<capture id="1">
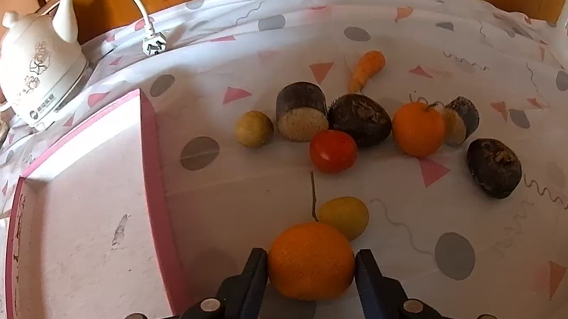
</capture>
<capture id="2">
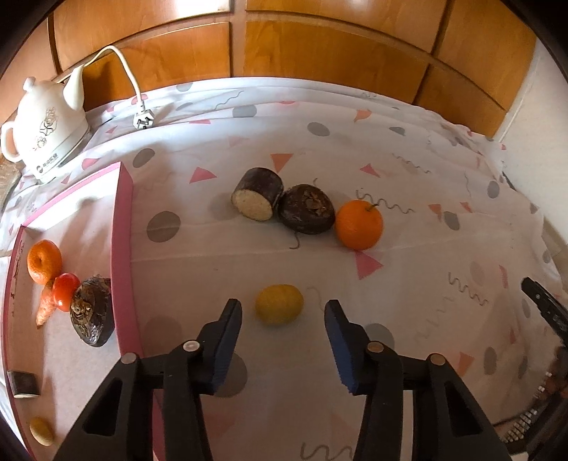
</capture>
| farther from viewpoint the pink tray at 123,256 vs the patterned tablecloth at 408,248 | The patterned tablecloth. |
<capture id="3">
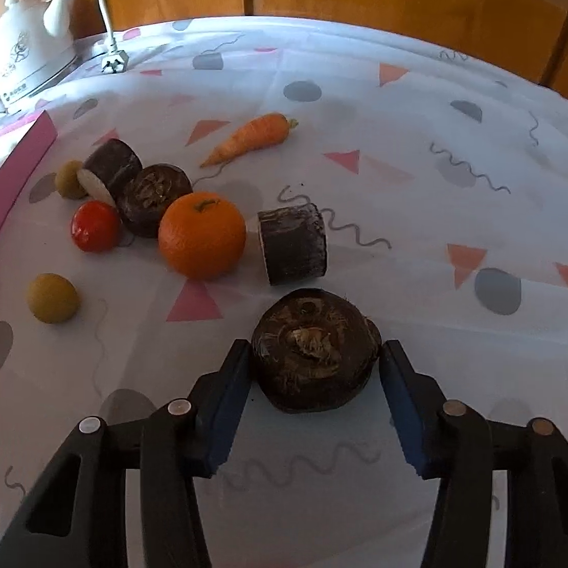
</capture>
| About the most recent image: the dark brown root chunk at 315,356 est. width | 4.5 cm. |
